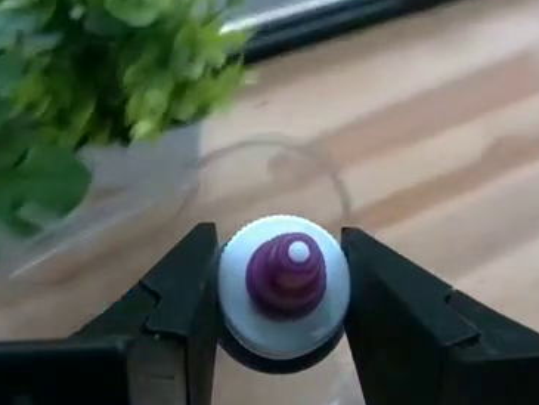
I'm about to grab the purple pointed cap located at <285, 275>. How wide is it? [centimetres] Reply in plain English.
For the purple pointed cap located at <285, 275>, the width is 1.4 centimetres.
